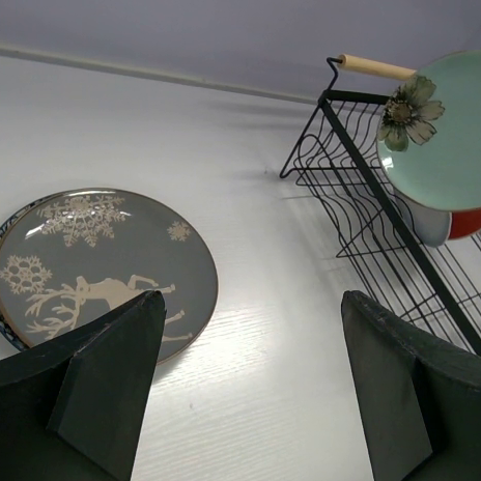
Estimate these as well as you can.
Relative to the hand, does the teal plate at (472, 124) fall on the left or right? If something is missing from the image, reply n/a. right
